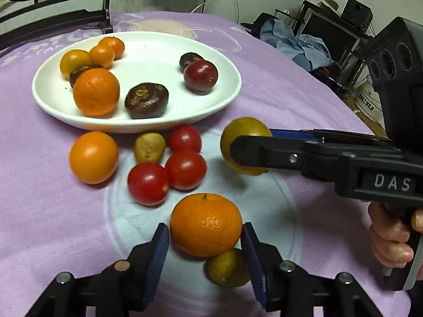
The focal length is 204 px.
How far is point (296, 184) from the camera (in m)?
0.190
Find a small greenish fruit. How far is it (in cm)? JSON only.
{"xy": [227, 267], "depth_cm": 10.8}
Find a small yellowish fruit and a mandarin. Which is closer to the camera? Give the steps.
Small yellowish fruit: pixel (149, 147), depth: about 14.9 cm
Mandarin: pixel (206, 224), depth: about 10.4 cm
Depths: 10.4 < 14.9
Closer: mandarin
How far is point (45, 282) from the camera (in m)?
0.086
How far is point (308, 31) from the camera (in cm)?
108.5
